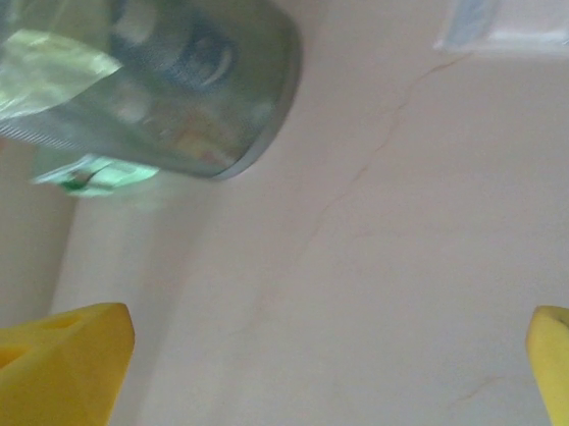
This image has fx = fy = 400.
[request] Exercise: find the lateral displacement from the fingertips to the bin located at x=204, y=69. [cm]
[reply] Left: 9.9 cm
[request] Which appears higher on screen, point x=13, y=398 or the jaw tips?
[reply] The jaw tips
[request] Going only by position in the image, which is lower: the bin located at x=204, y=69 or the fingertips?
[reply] The fingertips
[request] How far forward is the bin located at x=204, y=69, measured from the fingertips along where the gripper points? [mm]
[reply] 254 mm
